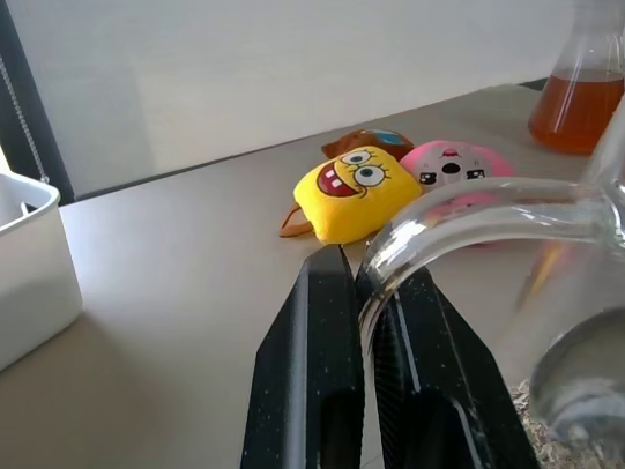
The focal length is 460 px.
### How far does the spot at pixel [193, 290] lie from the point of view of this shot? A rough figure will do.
Roughly 34 cm.

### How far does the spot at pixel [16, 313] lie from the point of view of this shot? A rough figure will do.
Roughly 26 cm.

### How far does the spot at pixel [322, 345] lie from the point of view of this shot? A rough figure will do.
Roughly 6 cm.

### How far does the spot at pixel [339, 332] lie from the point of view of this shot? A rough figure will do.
Roughly 7 cm.

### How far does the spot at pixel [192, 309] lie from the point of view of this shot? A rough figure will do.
Roughly 32 cm.

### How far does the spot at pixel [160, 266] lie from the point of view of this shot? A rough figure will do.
Roughly 37 cm.

